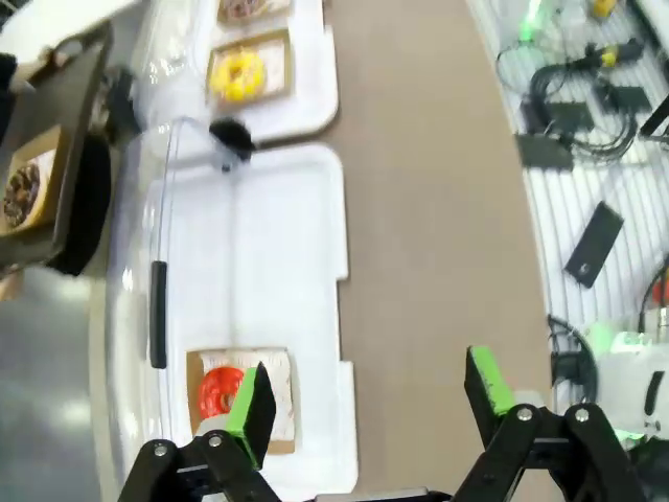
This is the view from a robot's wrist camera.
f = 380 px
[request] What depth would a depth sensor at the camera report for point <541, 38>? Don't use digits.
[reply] Six hundred thirty-three millimetres.
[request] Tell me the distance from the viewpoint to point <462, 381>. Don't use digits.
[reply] Four hundred twenty-two millimetres.
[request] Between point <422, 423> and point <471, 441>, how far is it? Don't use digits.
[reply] Sixty-seven millimetres.
